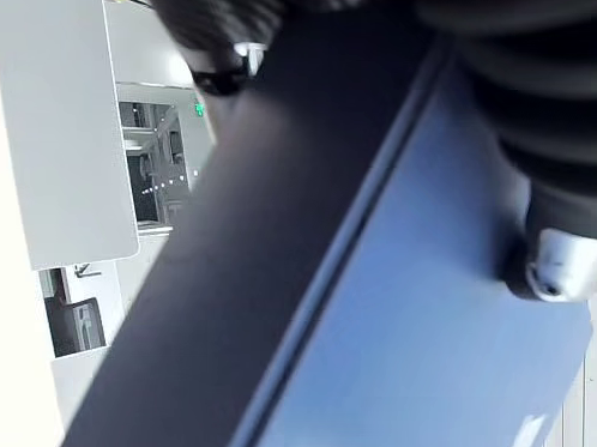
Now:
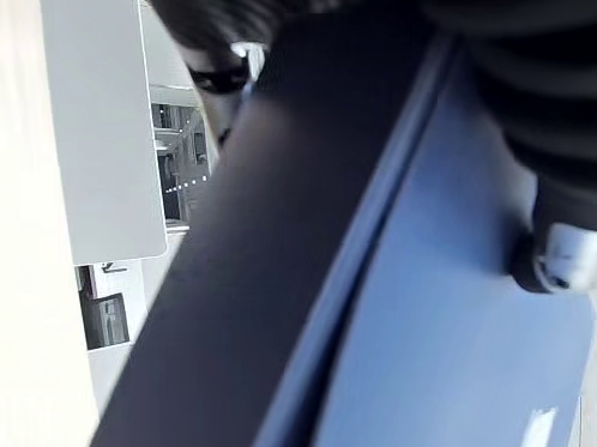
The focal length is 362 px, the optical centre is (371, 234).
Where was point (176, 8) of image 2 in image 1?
on the gripper
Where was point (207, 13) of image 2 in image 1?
on the gripper
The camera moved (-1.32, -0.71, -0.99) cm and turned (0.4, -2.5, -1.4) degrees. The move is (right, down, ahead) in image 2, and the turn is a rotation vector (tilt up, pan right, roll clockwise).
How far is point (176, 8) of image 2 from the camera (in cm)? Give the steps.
In image 1: it moves with the camera, so can't triangulate
Depth: about 6.2 cm
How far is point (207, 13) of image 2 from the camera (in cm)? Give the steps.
In image 1: it moves with the camera, so can't triangulate
Depth: about 6.2 cm
